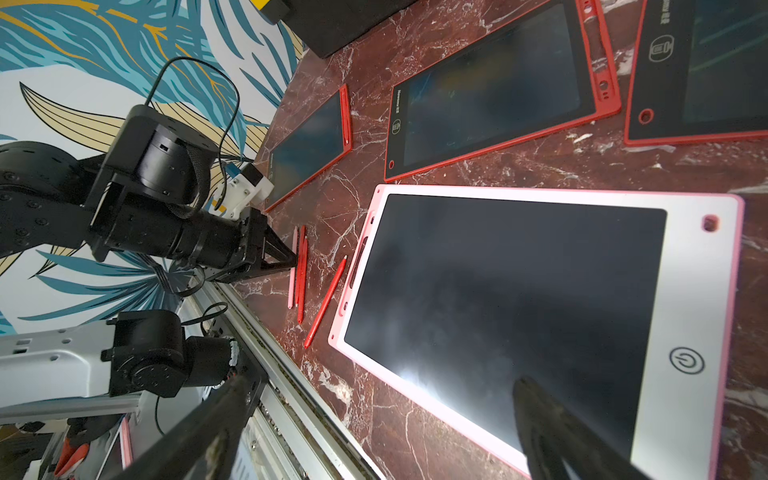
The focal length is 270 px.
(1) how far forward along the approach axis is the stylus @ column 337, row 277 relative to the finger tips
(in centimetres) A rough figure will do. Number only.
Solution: 22
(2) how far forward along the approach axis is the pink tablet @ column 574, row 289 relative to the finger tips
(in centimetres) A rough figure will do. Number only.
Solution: 9
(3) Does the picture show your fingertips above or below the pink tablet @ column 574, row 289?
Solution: below
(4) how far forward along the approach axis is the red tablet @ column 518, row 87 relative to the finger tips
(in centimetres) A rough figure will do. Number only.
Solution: 23
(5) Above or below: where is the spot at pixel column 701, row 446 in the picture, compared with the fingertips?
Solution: below
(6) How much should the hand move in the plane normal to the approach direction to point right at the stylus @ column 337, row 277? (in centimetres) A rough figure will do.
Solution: left 5, then down 11
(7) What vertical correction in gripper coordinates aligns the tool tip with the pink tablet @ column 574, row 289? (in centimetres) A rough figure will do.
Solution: down 3
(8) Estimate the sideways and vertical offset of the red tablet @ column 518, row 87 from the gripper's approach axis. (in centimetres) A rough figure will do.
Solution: right 13, then up 9
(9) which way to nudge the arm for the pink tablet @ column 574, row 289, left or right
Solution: right
